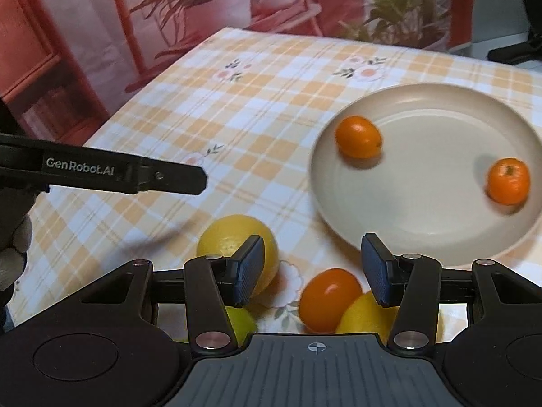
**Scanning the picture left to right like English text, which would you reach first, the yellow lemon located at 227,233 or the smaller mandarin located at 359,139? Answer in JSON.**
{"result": "the yellow lemon"}

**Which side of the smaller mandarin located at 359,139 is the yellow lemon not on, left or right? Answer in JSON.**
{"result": "right"}

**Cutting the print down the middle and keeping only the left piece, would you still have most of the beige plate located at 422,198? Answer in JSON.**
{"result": "no"}

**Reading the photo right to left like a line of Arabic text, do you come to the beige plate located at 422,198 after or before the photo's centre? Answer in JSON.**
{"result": "before"}

